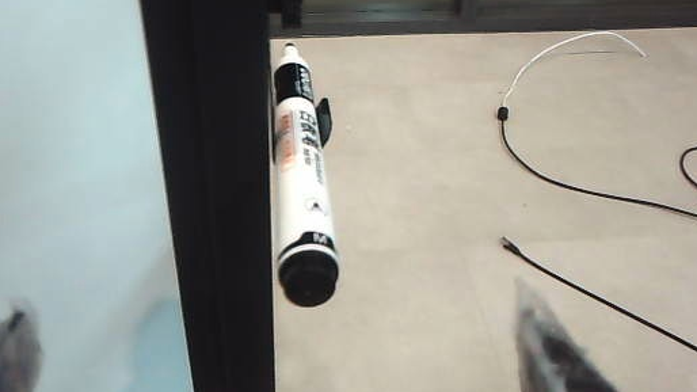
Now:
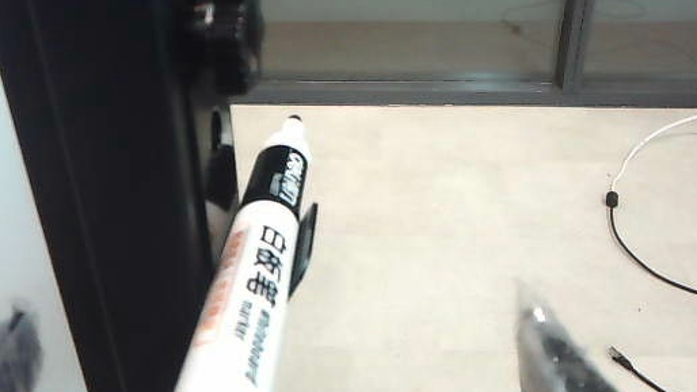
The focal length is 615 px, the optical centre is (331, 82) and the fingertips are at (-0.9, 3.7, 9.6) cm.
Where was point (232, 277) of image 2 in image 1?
[292, 138]
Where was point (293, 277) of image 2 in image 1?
[322, 139]
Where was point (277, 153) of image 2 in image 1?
[291, 68]
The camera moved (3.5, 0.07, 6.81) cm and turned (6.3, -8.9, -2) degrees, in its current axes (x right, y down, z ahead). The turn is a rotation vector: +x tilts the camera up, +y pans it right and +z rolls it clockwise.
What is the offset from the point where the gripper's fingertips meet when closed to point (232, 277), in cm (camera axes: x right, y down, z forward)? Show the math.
Match in image 1: (292, 138)
Lens distortion: small
Without the rotation = (292, 138) rotated by (-6.3, 8.9, 2) degrees = (385, 208)
Parallax in x = 385 - 232 = 153 px
Pixels from centre = 385 - 331 = 54 px
Depth = (focal length * move right - pixels from centre * move ahead) / parallax = (615 * 3.5 - 54 * 6.81) / 153 = (2152.5 - 367.74) / 153 = 1784.76 / 153 = 11.7 cm
Right of the camera = (x - centre x) * depth / focal length = (232 - 331) * 11.7 / 615 = -1.9 cm
Down from the camera = (y - centre y) * depth / focal length = (277 - 82) * 11.7 / 615 = 3.7 cm
Offset = (right, down, depth) - fingertips = (-1.9, 3.7, 11.7) - (-0.9, 3.7, 9.6) = (-1.0, 0.0, 2.1) cm
Would the fingertips close on that exact spot? no
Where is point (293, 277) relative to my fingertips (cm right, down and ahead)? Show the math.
Match in image 1: (322, 139)
Lens distortion: small
Without the rotation = (322, 139) rotated by (-6.3, 8.9, 2) degrees = (416, 211)
Parallax in x = 416 - 293 = 123 px
Pixels from centre = 416 - 331 = 85 px
Depth = (focal length * move right - pixels from centre * move ahead) / parallax = (615 * 3.5 - 85 * 6.81) / 123 = (2152.5 - 578.85) / 123 = 1573.65 / 123 = 12.8 cm
Right of the camera = (x - centre x) * depth / focal length = (293 - 331) * 12.8 / 615 = -0.8 cm
Down from the camera = (y - centre y) * depth / focal length = (277 - 82) * 12.8 / 615 = 4.1 cm
Offset = (right, down, depth) - fingertips = (-0.8, 4.1, 12.8) - (-0.9, 3.7, 9.6) = (0.1, 0.4, 3.2) cm
Would the fingertips close on that exact spot? no
